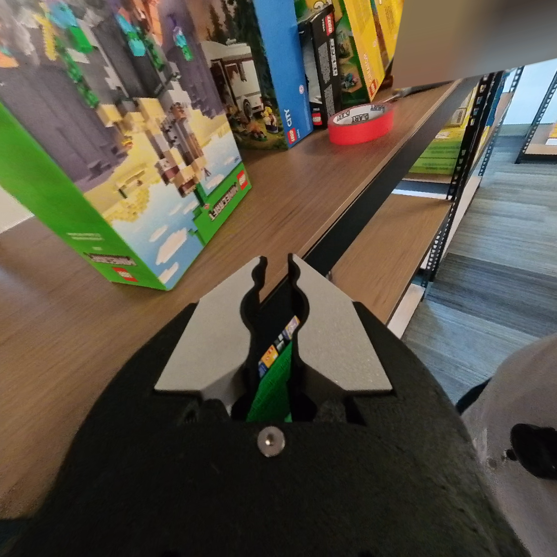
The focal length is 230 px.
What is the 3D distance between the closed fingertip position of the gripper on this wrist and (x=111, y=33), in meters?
0.185

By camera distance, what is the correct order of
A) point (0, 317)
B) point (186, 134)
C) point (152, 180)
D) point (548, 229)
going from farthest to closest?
point (548, 229) > point (0, 317) > point (186, 134) > point (152, 180)

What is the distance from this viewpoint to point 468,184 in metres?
1.913

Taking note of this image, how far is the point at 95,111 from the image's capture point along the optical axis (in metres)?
0.151

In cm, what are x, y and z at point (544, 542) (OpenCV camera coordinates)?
(19.1, 18.9, 16.8)

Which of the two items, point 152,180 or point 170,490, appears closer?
point 170,490

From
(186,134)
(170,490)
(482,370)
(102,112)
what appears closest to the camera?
(170,490)

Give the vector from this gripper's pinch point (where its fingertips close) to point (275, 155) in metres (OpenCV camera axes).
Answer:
(-0.004, -0.196, 0.246)

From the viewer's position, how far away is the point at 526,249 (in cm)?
149.1

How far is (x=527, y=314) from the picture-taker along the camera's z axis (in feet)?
4.053

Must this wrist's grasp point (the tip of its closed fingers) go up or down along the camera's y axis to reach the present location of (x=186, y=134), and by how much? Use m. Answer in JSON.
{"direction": "up", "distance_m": 0.120}

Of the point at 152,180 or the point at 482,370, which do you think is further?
the point at 482,370

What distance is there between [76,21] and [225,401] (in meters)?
0.227

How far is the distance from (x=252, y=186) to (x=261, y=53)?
17.0 centimetres

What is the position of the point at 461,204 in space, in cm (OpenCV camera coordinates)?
(138.8, -56.2, 177.1)

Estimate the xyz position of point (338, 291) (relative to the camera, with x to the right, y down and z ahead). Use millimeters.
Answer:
(26, 5, 102)

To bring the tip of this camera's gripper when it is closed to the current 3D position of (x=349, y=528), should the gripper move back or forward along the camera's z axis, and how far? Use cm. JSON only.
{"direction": "back", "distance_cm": 11.4}

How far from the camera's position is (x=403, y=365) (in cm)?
7.0

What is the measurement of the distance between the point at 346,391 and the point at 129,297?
233 mm

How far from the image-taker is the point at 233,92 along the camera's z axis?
1.250 feet

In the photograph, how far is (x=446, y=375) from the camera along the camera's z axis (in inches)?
44.96

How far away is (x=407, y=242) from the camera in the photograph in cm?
88.6

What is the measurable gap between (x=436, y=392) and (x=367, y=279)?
0.801 m

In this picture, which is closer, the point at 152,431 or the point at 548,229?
the point at 152,431

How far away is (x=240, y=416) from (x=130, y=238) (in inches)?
6.89

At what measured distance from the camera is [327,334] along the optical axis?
8.0 cm

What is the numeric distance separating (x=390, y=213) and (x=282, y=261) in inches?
38.65
